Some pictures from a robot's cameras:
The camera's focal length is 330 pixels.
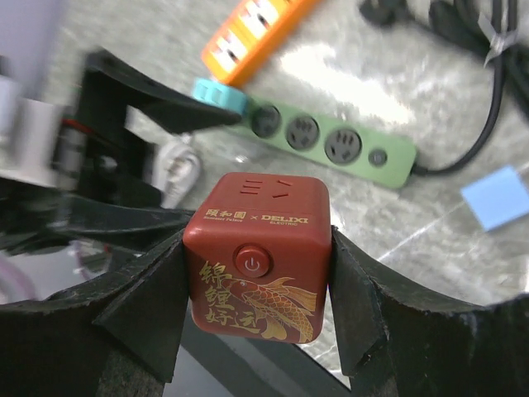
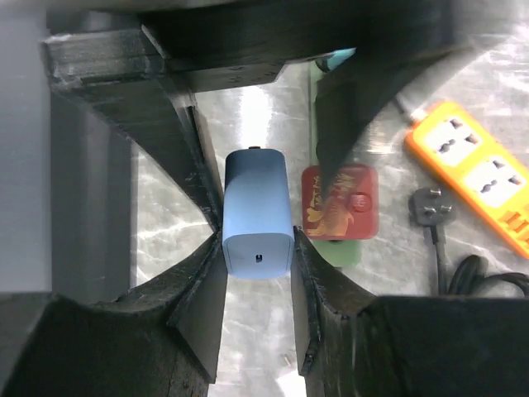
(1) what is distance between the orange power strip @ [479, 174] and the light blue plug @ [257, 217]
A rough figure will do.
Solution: Around 10 inches
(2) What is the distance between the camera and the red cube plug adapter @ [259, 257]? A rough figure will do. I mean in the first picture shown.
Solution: Around 5 inches
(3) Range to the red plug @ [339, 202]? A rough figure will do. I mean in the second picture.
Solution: Around 10 inches
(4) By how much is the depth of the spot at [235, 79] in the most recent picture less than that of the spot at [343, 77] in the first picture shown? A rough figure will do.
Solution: 8 inches
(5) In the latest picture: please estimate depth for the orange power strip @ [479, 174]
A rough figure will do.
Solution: Around 11 inches
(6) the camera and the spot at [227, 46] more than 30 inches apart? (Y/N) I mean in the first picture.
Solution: N
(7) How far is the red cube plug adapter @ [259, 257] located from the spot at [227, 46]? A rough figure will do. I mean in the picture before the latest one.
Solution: Around 13 inches
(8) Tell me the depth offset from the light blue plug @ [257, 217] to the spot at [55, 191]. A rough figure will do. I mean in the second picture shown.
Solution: Around 11 inches
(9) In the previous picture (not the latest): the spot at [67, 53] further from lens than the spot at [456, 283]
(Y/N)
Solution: Y
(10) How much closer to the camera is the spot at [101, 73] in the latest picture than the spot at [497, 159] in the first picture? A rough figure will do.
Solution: 9 inches
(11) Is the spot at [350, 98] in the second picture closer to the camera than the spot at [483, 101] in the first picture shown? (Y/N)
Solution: Y
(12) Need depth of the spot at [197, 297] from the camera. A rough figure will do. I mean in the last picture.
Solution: Around 3 inches
